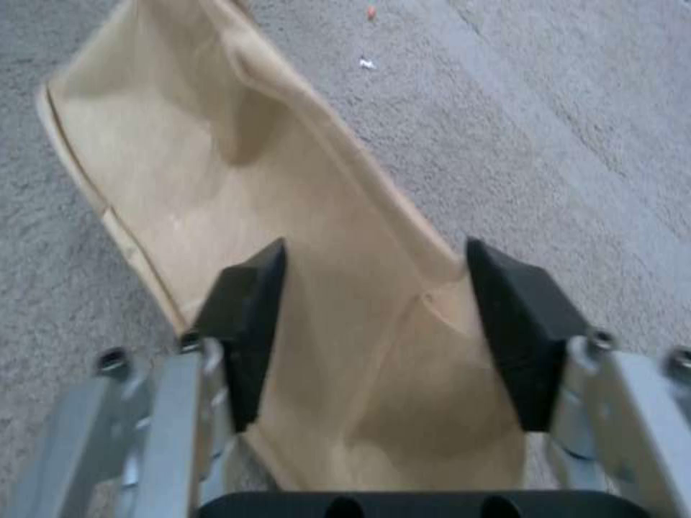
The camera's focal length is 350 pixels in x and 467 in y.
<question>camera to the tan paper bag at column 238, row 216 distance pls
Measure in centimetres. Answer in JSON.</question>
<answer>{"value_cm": 16.4}</answer>
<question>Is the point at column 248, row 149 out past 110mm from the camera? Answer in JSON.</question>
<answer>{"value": true}</answer>
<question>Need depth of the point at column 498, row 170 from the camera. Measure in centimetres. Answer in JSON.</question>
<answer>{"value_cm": 25.0}</answer>
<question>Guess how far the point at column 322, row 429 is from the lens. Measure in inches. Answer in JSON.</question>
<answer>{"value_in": 5.9}</answer>
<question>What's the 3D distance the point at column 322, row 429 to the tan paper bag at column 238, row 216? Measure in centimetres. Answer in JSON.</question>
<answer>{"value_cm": 8.1}</answer>
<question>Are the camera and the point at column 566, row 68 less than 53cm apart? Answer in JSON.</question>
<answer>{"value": true}</answer>
